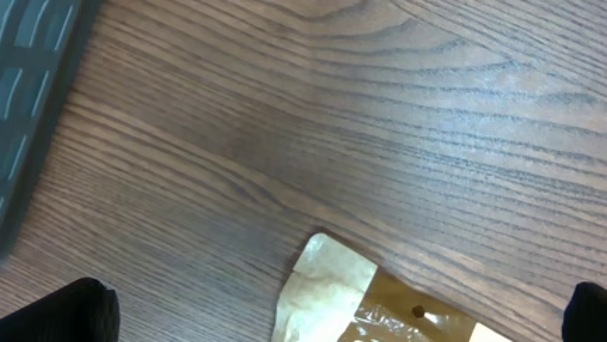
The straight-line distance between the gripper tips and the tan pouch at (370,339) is 0.19 m.
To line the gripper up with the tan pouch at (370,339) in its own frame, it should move 0.02 m right and 0.15 m down.
